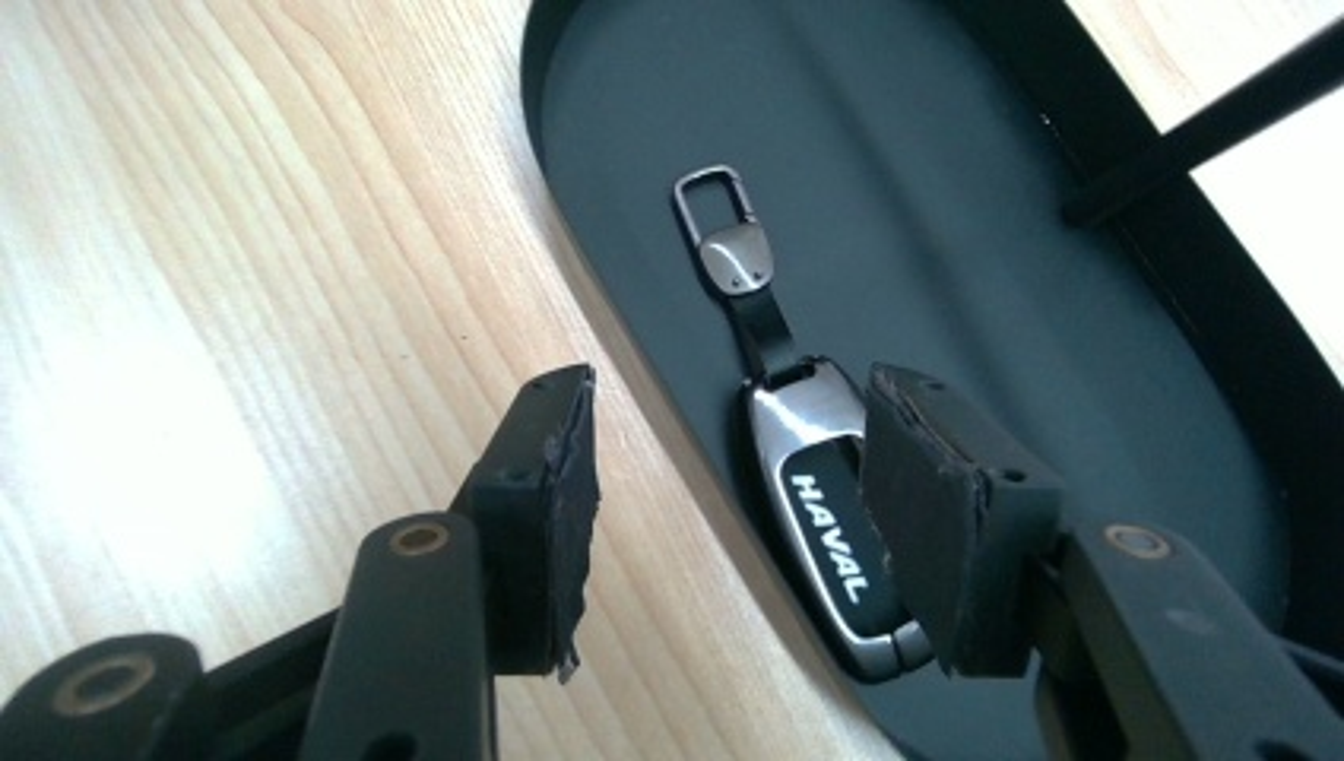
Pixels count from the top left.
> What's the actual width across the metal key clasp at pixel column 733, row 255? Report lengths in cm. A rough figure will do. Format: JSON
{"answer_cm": 2}
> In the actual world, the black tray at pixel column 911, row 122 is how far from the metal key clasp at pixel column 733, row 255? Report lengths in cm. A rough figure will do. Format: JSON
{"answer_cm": 7}
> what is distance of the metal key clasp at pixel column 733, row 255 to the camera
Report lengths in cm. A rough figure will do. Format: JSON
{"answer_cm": 21}
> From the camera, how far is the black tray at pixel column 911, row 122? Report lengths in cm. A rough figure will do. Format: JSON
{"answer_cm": 22}
